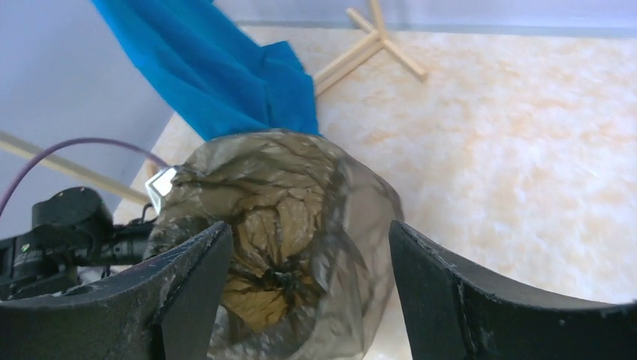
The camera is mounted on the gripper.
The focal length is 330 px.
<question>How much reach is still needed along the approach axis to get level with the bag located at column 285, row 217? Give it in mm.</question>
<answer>around 77 mm</answer>
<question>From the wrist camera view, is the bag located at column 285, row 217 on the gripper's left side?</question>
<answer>yes</answer>
